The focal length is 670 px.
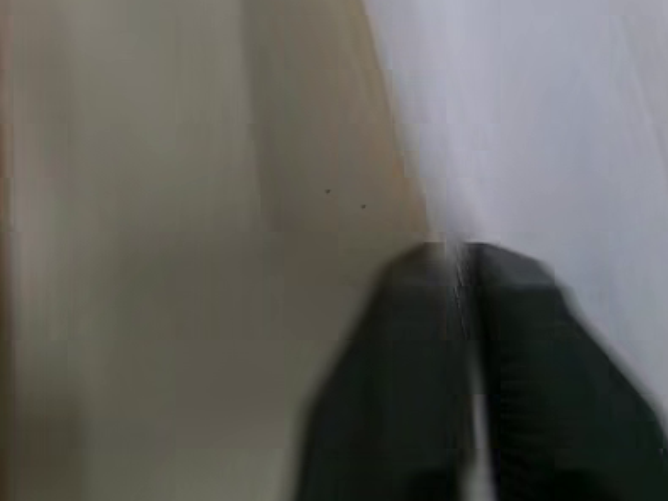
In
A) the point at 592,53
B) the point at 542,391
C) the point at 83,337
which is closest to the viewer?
the point at 542,391

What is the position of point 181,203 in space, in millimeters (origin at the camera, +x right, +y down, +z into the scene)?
(-23, -7, 104)

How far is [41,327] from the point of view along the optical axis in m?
0.094

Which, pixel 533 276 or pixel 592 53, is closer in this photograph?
pixel 533 276

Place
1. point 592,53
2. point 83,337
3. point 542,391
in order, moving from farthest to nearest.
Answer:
point 592,53, point 83,337, point 542,391

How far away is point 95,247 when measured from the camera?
9.9cm

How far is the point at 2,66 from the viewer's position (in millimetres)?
98

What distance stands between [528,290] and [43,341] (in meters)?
0.064

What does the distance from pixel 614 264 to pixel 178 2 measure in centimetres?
8.7

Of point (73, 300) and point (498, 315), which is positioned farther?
point (73, 300)

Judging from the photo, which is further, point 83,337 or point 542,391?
point 83,337

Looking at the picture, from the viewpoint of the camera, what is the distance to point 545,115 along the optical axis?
0.116 meters

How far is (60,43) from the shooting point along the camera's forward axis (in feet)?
0.333

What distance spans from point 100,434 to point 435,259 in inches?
1.98

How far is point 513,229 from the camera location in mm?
110

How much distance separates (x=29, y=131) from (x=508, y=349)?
73 mm

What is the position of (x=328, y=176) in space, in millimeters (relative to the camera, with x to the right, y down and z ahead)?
(-1, -12, 110)

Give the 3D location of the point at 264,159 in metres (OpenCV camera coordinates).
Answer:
(-0.011, -0.015, 0.109)

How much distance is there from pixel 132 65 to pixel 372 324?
59mm

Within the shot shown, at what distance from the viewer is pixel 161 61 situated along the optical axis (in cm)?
10.6

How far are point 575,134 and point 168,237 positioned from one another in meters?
0.073

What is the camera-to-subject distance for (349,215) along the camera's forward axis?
0.360 ft

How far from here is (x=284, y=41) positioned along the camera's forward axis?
0.370ft
